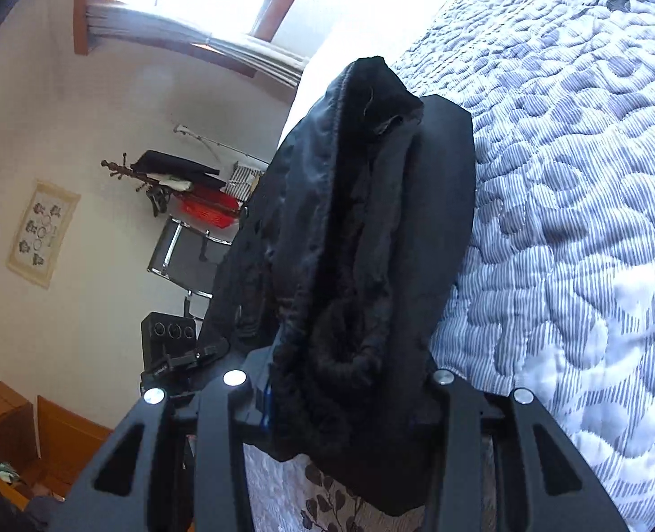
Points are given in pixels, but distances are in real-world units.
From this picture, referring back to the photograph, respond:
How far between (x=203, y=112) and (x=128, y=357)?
2.26 meters

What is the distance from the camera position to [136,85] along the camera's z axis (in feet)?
5.37

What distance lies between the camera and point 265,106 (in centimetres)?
205.3

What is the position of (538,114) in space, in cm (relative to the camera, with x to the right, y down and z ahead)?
(11.7, -8.4, 10.3)

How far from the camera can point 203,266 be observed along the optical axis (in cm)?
203.4

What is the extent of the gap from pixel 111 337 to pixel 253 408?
2512mm

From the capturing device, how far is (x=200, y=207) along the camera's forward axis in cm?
208.5

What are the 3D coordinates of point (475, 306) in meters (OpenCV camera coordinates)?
(0.070, 0.020, 0.117)

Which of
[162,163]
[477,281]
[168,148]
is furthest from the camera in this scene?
[168,148]

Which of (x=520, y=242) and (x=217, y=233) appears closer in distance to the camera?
(x=520, y=242)

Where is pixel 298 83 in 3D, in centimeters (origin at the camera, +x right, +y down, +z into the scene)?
(-22.1, -129.7, 165.7)

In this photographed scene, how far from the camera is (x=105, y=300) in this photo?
1751mm

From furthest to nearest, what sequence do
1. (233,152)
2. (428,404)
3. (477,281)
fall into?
(233,152), (477,281), (428,404)

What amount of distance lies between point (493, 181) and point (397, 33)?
0.46m

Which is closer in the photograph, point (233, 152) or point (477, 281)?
point (477, 281)

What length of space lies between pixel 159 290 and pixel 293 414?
2392mm

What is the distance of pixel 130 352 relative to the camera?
1818 millimetres

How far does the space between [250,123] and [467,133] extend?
255.3 centimetres

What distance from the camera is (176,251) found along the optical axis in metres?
1.61

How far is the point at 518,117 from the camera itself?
0.12 meters

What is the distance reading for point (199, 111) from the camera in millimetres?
2051

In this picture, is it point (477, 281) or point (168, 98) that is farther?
point (168, 98)

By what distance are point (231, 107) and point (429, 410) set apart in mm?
2603
